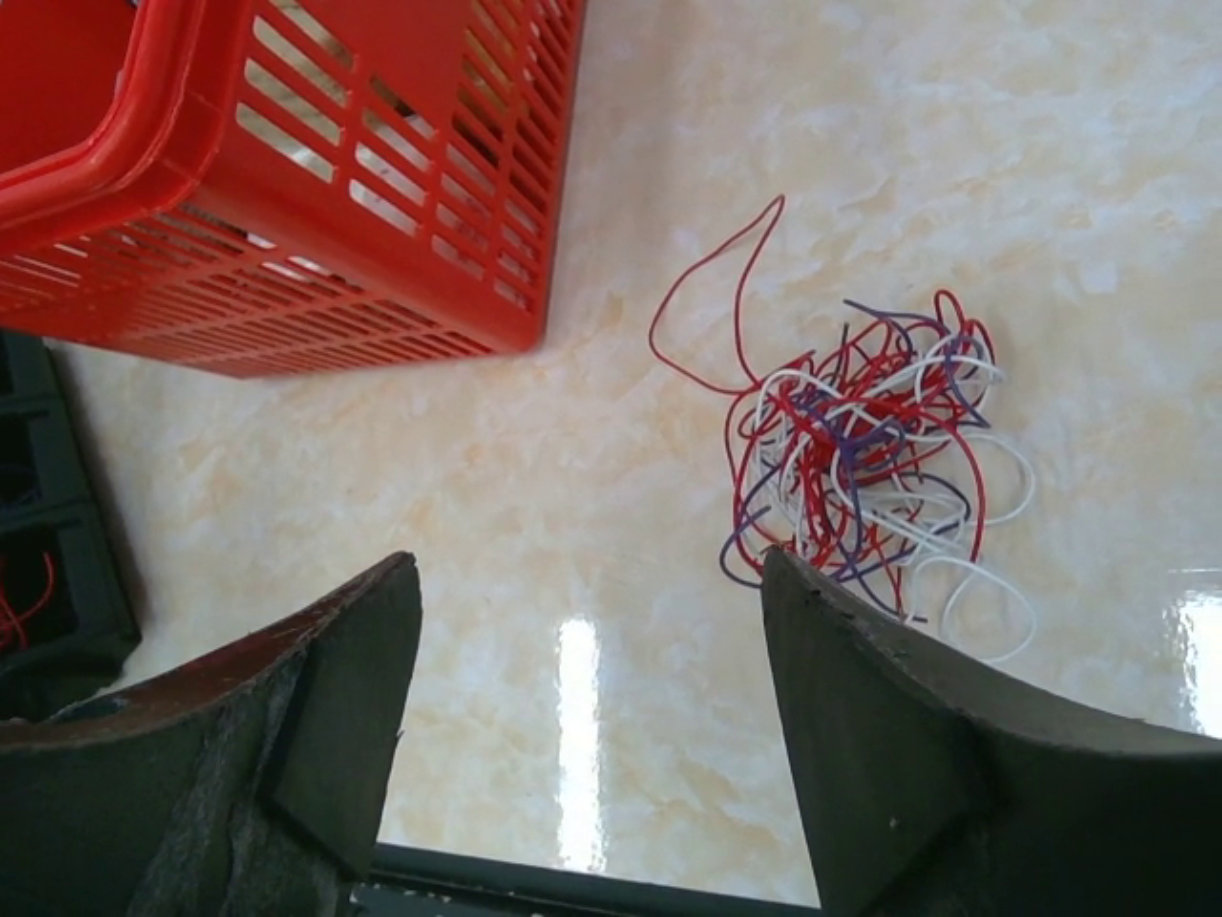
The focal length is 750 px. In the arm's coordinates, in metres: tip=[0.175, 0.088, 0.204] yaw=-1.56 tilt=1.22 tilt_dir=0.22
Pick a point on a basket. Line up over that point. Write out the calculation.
Basket: at (252, 186)
Spot straight below the gripper: (821, 632)
Gap right in the image ≈ -0.117 m
Gap up in the image ≈ 0.124 m
Image right, in the arm's axes = (cos(yaw), sin(yaw)) = (cos(-1.56), sin(-1.56)) = (0.011, -1.000)
Image up, in the arm's axes = (-sin(yaw), cos(yaw)) = (1.000, 0.011)
Move = gap right × image right + gap up × image up = -0.117 × (0.011, -1.000) + 0.124 × (1.000, 0.011) = (0.123, 0.118) m
Goal = tip + move = (0.175, 0.088) + (0.123, 0.118) = (0.298, 0.206) m
Distance to move = √(0.123² + 0.118²) = 0.170 m
Lined up before moving (within 0.02 m)? 0.170 ≥ 0.02, so no
